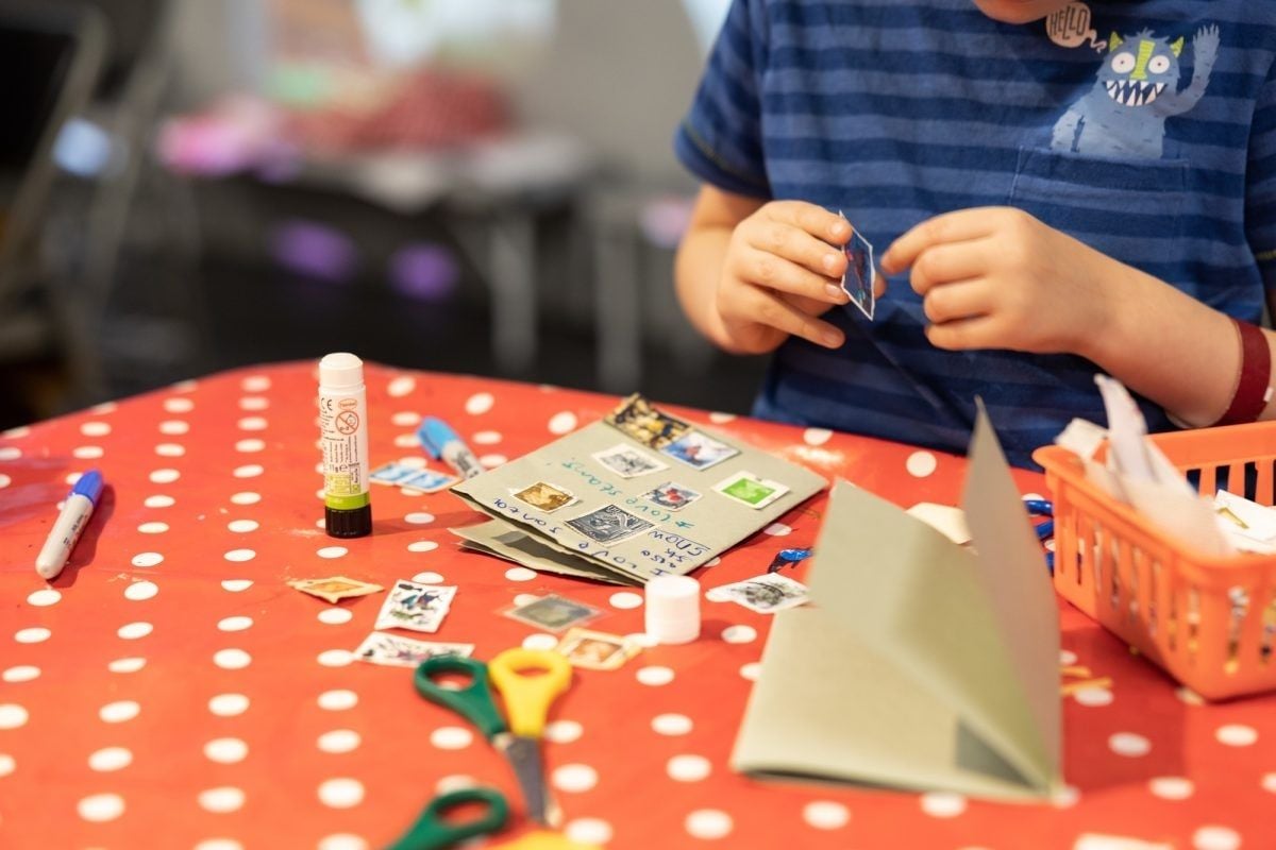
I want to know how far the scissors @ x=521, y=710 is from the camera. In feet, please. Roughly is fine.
approx. 3 ft

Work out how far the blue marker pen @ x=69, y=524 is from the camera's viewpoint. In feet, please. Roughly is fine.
approx. 4 ft

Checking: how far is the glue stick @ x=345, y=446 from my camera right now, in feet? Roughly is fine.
approx. 4 ft

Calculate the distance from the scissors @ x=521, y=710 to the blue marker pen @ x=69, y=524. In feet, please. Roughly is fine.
approx. 1 ft

